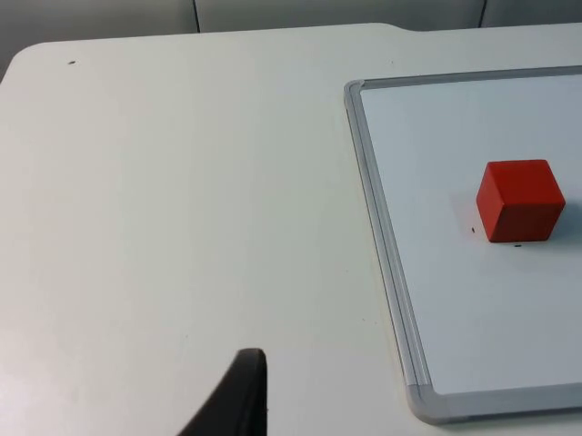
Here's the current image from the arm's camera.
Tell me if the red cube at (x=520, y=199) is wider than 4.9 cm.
yes
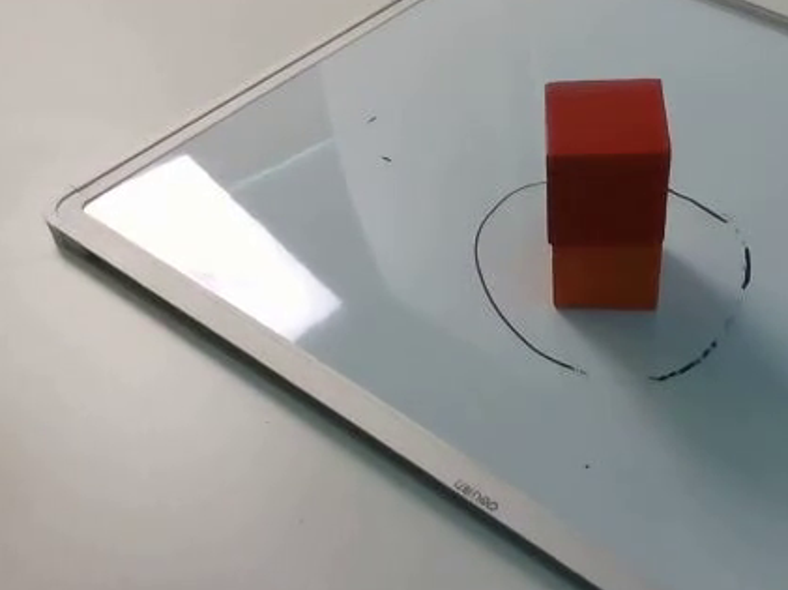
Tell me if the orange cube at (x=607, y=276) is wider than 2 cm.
yes
